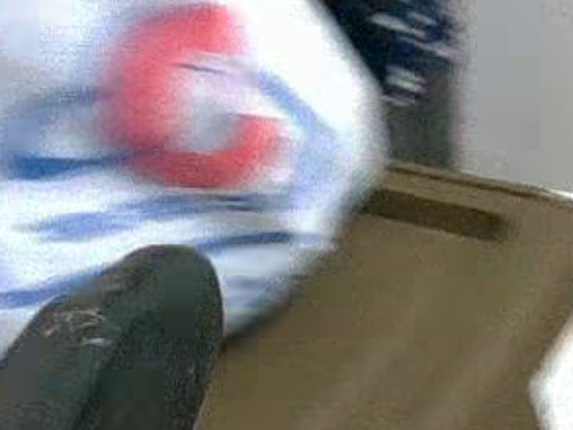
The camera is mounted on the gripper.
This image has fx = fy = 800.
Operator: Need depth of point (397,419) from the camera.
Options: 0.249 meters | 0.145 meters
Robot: 0.249 meters
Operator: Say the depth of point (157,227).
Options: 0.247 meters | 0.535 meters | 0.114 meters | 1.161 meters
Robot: 0.247 meters
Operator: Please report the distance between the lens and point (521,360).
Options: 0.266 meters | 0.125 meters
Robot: 0.266 meters
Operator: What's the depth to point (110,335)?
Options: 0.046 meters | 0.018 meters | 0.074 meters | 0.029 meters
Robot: 0.074 meters
